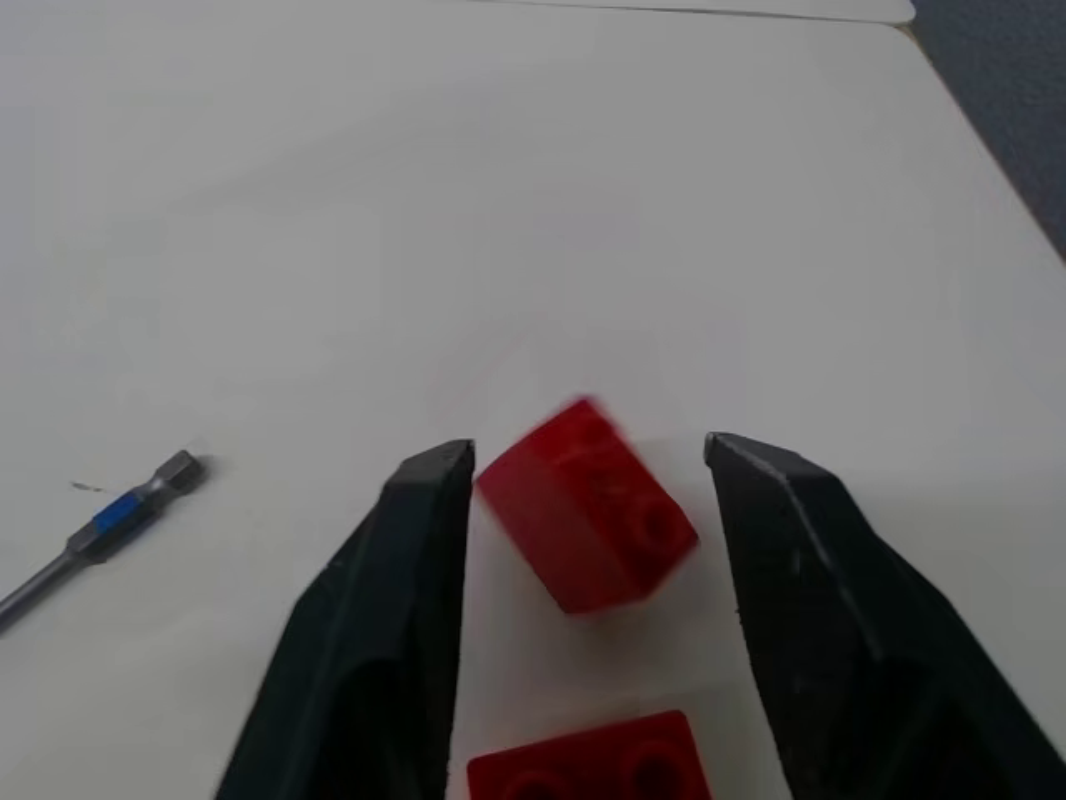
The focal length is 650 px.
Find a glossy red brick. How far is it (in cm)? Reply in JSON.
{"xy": [588, 502], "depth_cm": 9.6}
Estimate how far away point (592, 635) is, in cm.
10.2
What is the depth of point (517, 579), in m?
0.108
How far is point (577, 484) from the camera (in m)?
0.097
